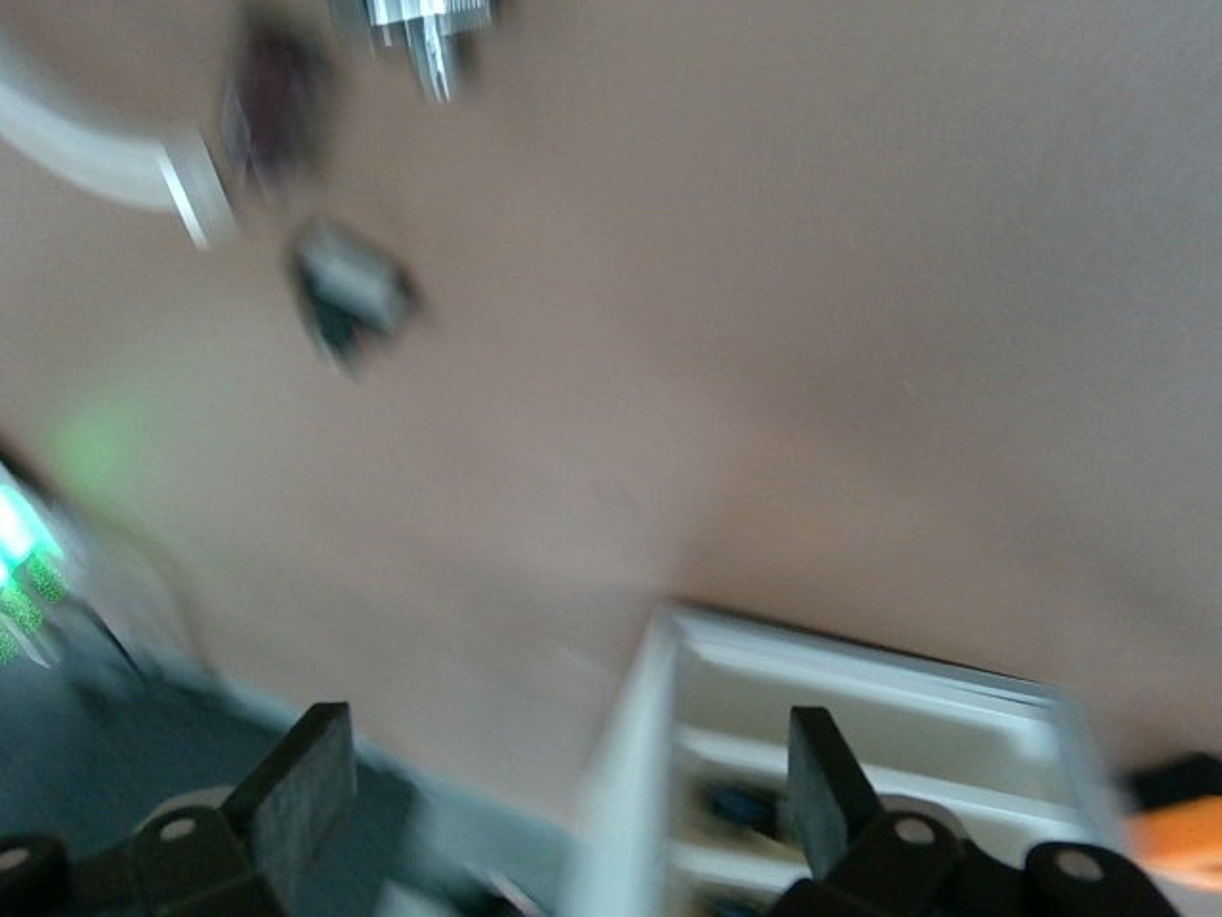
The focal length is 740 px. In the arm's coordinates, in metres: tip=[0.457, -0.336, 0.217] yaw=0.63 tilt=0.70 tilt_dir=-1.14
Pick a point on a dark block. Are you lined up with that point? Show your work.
Dark block: at (275, 88)
Where the gripper would land if it went straight down: (672, 255)
Error right in the image ≈ -0.153 m
Error up in the image ≈ 0.069 m
Image right, in the arm's axes = (cos(yaw), sin(yaw)) = (cos(0.63), sin(0.63)) = (0.808, 0.589)
Image up, in the arm's axes = (-sin(yaw), cos(yaw)) = (-0.589, 0.808)
Move = error right * image right + error up * image up = -0.153 * (0.808, 0.589) + 0.069 * (-0.589, 0.808) = (-0.164, -0.034) m
Target = tip + move = (0.457, -0.336) + (-0.164, -0.034) = (0.293, -0.370) m
Distance to move = sqrt((-0.164)^2 + (-0.034)^2) = 0.167 m
Lined up (within 0.02 m)? 0.167 >= 0.02, so no
